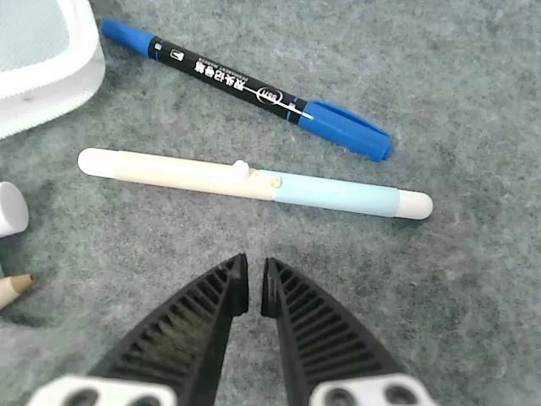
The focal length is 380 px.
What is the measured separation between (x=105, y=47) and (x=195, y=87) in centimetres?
4.9

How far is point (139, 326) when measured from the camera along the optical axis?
9.5 cm

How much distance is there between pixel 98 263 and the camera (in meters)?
0.149

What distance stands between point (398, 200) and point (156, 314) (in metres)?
0.100

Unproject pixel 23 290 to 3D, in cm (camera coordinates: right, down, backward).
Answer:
(-9.4, 3.2, -14.0)

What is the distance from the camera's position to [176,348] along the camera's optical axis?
0.089 metres

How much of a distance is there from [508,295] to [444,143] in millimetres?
68

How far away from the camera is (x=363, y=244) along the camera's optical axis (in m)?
0.155

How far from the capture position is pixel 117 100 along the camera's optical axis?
0.171 m

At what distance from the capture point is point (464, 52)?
18.6cm

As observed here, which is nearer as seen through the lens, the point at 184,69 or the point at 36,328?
the point at 36,328

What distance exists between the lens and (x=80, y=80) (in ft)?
0.511

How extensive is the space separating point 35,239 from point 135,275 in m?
0.043

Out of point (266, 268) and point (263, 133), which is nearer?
point (266, 268)

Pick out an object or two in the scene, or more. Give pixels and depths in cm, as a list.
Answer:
- blue marker [244,85]: 16.8 cm
- cream-and-light-blue pen [253,181]: 15.2 cm

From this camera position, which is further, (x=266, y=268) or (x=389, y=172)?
(x=389, y=172)

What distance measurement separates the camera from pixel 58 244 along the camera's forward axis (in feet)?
0.493

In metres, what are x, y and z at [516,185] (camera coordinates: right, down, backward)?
(0.103, -0.008, -0.166)
